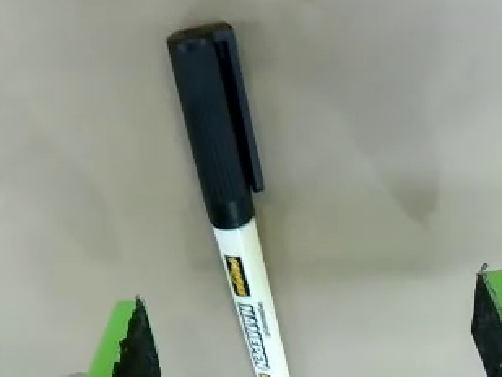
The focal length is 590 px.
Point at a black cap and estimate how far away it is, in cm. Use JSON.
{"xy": [203, 51], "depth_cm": 12.7}
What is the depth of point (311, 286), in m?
0.168
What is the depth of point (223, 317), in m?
0.171
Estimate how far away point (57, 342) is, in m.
0.172
